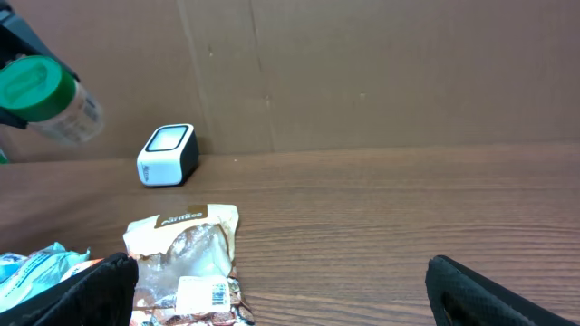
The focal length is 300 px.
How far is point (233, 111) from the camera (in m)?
0.638
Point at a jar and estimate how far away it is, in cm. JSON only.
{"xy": [45, 98], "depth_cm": 28.9}
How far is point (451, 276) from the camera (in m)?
0.082
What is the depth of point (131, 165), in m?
0.692
